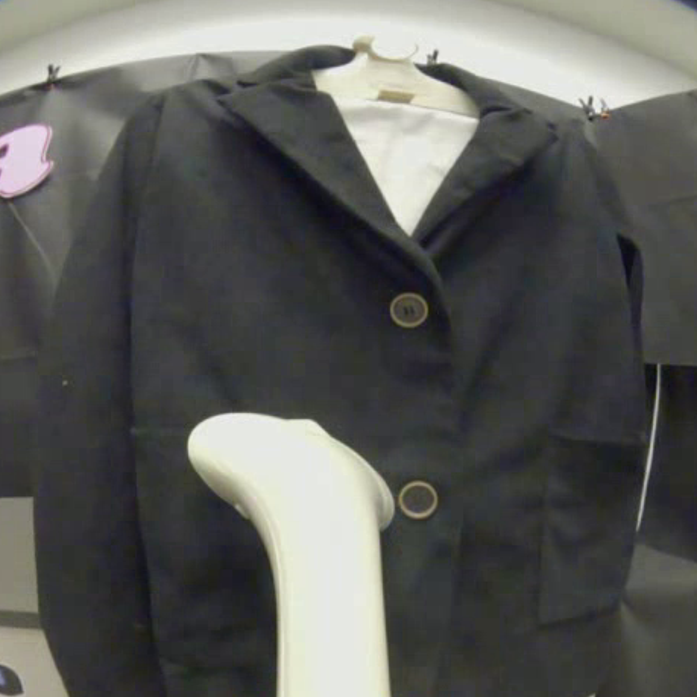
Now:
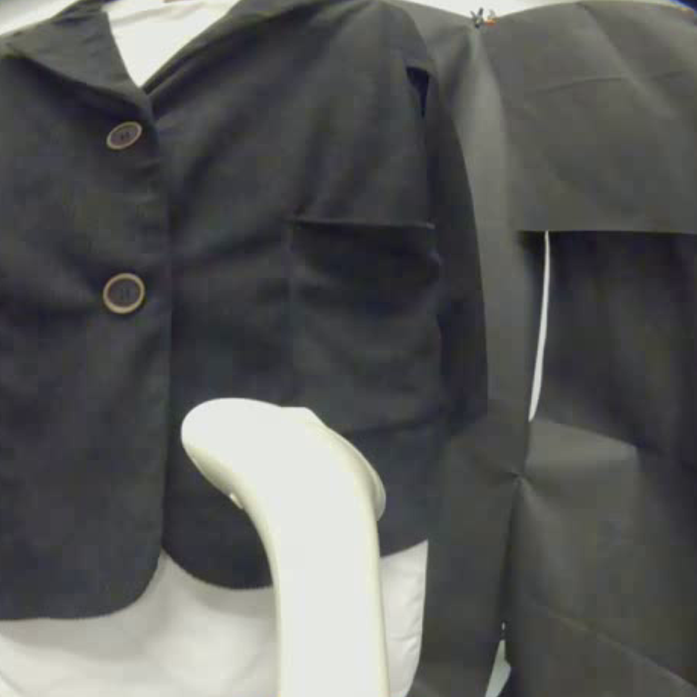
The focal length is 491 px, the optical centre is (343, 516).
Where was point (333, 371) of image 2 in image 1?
[565, 571]
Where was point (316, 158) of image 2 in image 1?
[566, 367]
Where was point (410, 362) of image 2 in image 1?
[616, 559]
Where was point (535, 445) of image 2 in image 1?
[634, 571]
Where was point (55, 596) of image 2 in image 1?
out of view
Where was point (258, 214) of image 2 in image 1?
[527, 428]
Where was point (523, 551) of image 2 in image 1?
[613, 662]
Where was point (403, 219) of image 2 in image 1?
[626, 434]
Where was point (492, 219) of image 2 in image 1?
hidden
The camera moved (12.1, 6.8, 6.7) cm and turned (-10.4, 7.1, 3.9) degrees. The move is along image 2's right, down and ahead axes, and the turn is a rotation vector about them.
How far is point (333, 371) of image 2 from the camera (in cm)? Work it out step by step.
Same point in image 1: (565, 571)
Lens distortion: too large to triangulate
Depth ≈ 25.7 cm
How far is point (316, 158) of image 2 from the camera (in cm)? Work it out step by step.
Same point in image 1: (566, 367)
Lens distortion: too large to triangulate
Depth ≈ 21.3 cm
